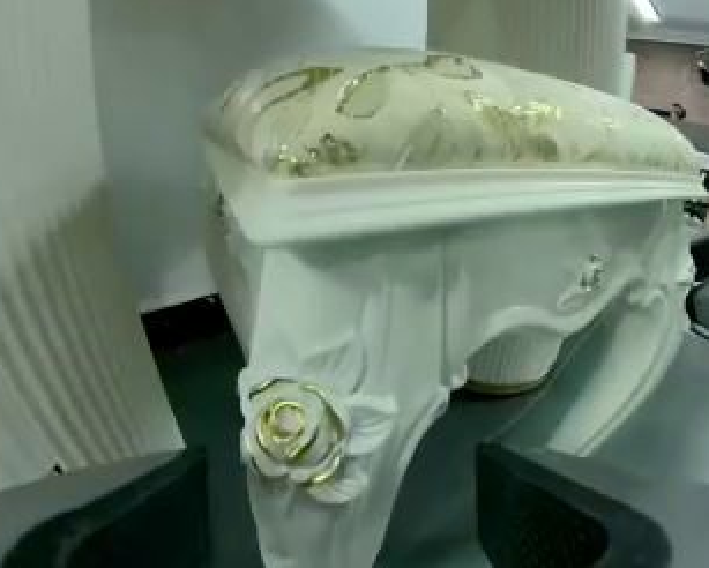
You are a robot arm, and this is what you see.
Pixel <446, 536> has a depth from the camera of 13.9 in.
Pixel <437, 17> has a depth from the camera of 15.2 in.
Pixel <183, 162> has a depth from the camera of 21.2 in.
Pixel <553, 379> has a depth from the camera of 23.0 in.
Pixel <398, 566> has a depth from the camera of 12.8 in.
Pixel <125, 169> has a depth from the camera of 19.1 in.
